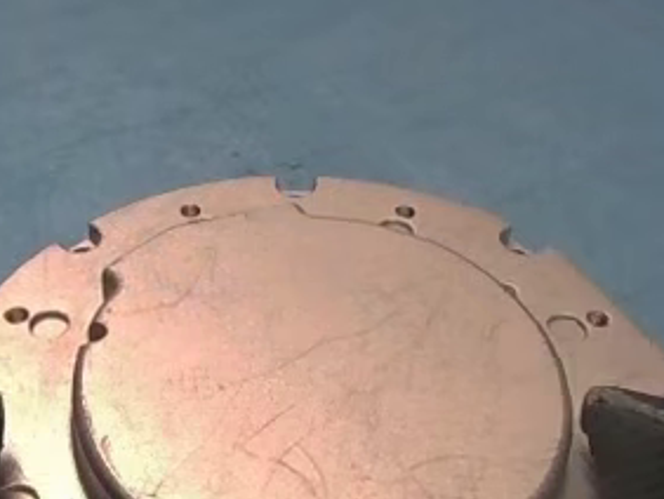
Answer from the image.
the point at x=177, y=497 vs the point at x=279, y=97 farther	the point at x=279, y=97
foreground pick, the point at x=335, y=424 vs the point at x=578, y=88	the point at x=335, y=424
the point at x=578, y=88 to the point at x=248, y=43 dist	9 cm
depth to the point at x=222, y=377	10 cm
lens-to-point at x=248, y=43 distance	26 cm
the point at x=523, y=488 camera depth	10 cm
